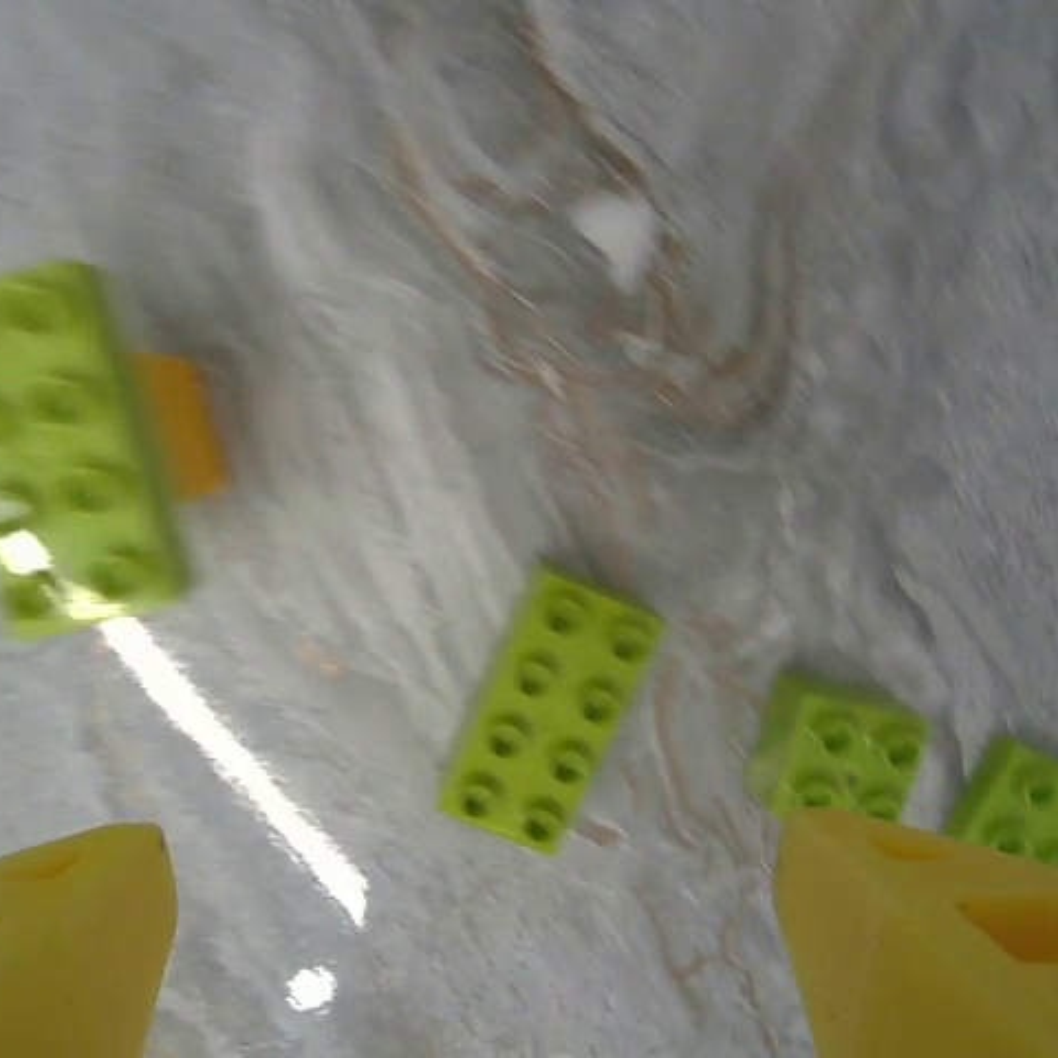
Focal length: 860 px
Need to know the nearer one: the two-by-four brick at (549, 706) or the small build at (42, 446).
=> The small build.
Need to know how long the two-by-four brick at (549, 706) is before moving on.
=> 6.4cm.
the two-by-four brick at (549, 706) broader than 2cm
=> Yes.
